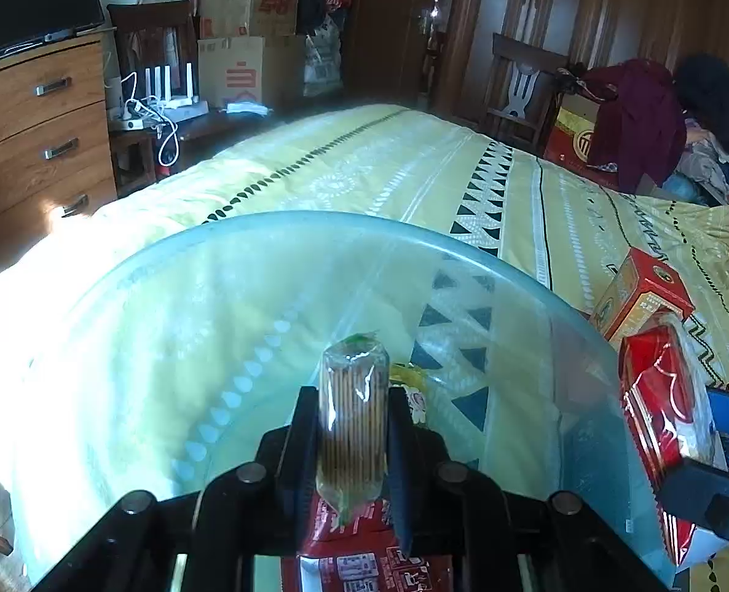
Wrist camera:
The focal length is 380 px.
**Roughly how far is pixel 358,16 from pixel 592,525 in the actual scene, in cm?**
My estimate is 279.8cm.

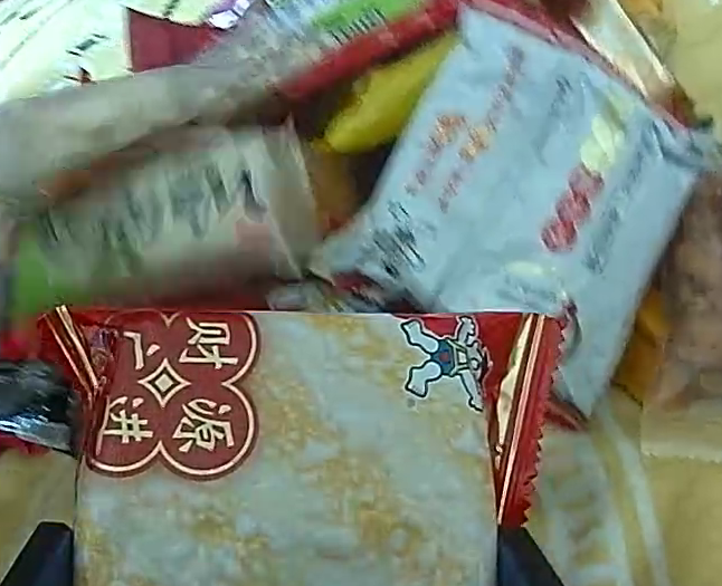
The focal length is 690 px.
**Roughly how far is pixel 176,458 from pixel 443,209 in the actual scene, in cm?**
My estimate is 10.3cm.

